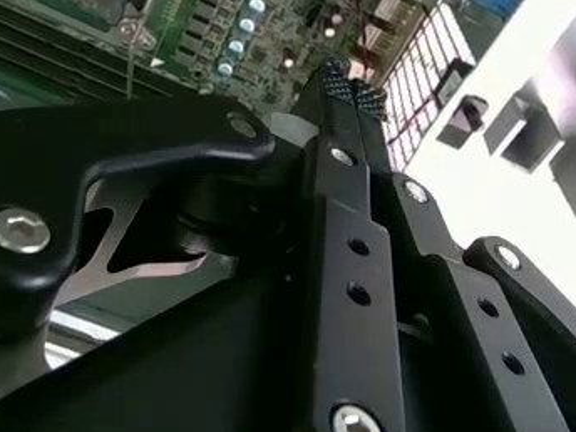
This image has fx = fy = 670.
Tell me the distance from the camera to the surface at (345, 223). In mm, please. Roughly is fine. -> 98 millimetres
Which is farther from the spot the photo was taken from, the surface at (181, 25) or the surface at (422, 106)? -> the surface at (181, 25)
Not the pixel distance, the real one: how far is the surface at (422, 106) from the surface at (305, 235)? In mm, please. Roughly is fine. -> 162 millimetres
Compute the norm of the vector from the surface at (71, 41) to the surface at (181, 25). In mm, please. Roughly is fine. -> 62 millimetres
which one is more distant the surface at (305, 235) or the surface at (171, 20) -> the surface at (171, 20)
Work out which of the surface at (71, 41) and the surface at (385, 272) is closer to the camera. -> the surface at (385, 272)
